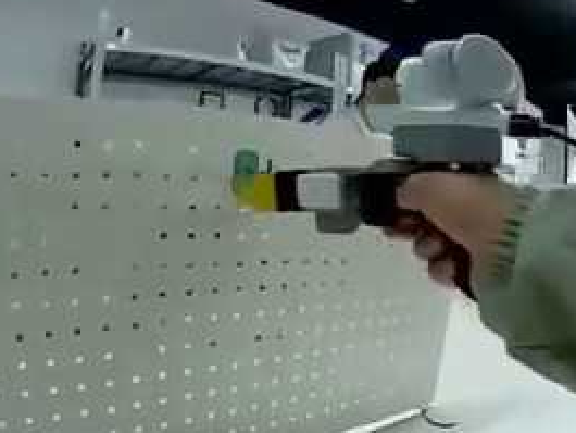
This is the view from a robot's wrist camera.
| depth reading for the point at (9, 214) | 31 centimetres. |
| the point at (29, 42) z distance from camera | 236 centimetres. |
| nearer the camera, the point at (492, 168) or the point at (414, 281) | The point at (492, 168). |
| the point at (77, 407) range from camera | 34 centimetres. |
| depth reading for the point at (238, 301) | 43 centimetres. |
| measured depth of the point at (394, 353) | 57 centimetres. |
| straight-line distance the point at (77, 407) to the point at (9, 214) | 18 centimetres. |
